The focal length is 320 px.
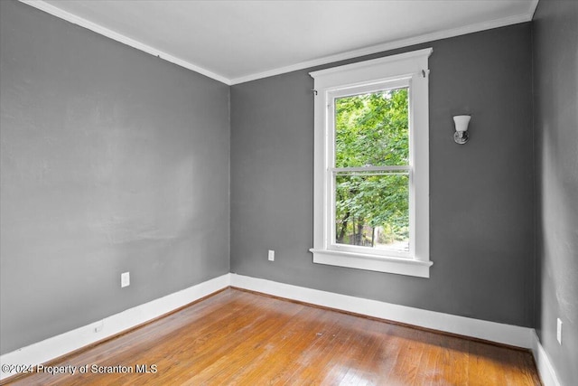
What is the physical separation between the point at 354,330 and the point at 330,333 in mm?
228

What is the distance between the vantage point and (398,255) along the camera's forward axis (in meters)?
2.98

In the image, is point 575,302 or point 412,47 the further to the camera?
point 412,47

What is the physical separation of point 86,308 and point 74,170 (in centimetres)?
109

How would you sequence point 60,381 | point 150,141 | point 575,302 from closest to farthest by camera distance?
point 575,302 → point 60,381 → point 150,141

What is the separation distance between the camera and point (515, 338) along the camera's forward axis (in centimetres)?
249

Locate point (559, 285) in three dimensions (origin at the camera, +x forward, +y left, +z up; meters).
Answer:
(1.80, -1.52, -0.52)

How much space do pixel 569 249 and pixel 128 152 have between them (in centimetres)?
318

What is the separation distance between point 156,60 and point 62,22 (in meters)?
0.82

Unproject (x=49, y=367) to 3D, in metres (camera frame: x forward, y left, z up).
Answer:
(2.22, 1.66, -1.21)

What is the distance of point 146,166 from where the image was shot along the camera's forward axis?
119 inches

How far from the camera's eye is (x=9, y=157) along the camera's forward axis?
2119 millimetres

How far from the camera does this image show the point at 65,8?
2.36 metres

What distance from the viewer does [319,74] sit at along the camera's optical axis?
132 inches

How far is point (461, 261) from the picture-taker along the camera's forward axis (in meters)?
2.68

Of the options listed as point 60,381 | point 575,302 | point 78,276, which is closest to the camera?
point 575,302

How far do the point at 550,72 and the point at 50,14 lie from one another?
134 inches

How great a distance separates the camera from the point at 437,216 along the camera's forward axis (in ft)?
9.13

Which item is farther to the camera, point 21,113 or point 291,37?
point 291,37

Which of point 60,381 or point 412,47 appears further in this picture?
point 412,47

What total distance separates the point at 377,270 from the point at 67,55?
124 inches

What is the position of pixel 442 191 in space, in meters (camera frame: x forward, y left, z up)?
(2.77, -1.32, 0.02)

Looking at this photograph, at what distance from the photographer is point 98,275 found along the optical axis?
2.62 metres
